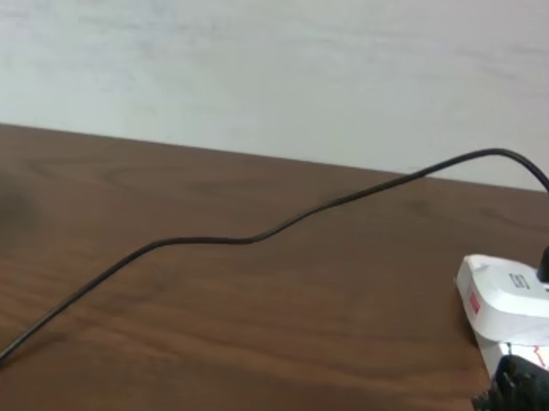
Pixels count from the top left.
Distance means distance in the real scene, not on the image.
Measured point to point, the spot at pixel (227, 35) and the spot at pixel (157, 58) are 87 mm apart.
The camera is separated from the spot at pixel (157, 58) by 579 mm.
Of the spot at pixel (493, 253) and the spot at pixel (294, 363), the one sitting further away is the spot at pixel (493, 253).
